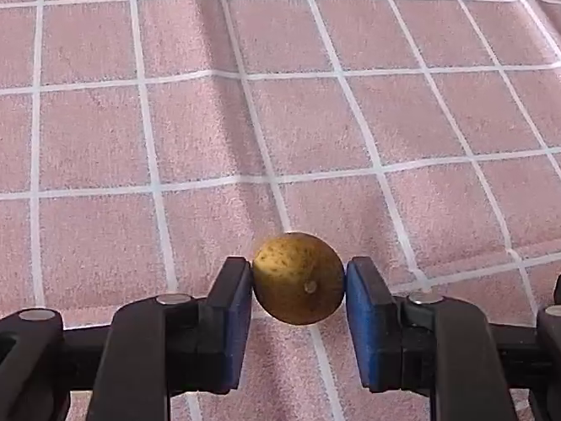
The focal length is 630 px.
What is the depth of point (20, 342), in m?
0.084
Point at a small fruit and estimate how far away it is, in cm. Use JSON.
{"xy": [297, 277], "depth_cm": 14.3}
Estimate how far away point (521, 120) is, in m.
0.256
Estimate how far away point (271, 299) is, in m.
0.145
